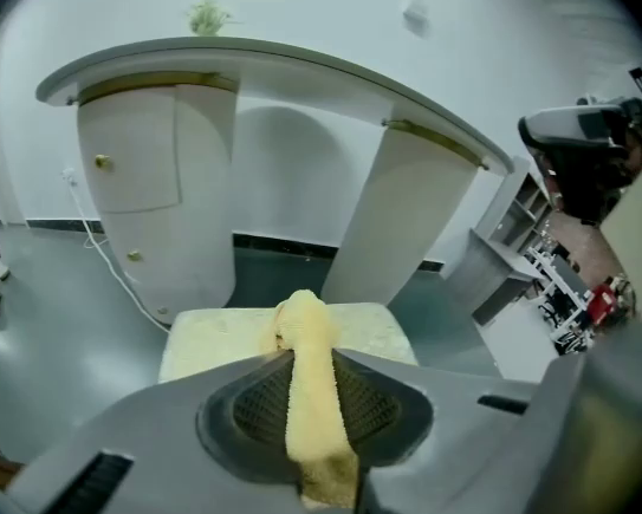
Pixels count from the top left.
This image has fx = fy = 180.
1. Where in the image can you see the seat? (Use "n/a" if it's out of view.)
(209, 337)
